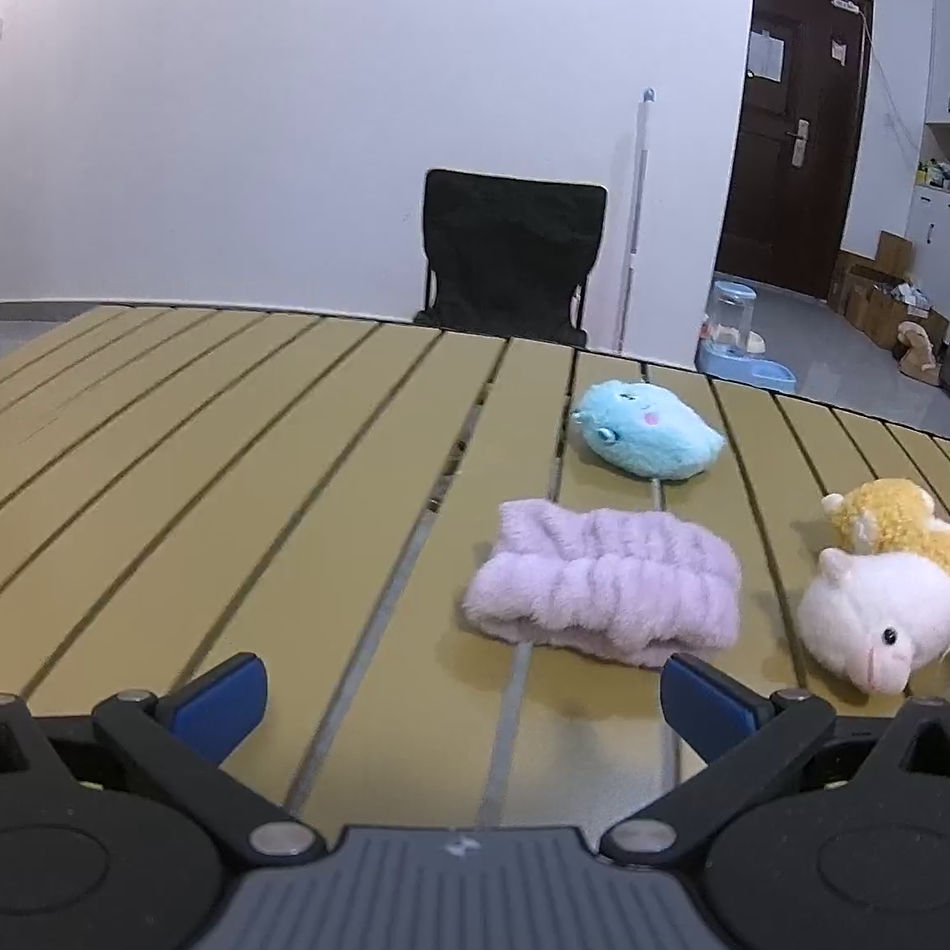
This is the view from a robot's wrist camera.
Which way, up or down in the image, would the lilac plush cloth at (631,587) have to slide to end up at the fluffy blue plush toy at (640,427)? Up
Relative to the camera, is the lilac plush cloth at (631,587) closer or farther than the fluffy blue plush toy at (640,427)? Closer
is the lilac plush cloth at (631,587) less than 3 cm across
(yes/no) No
If we moved the lilac plush cloth at (631,587) instead of the camera, which way sideways would it need to go to be horizontally centred in the photo? Left
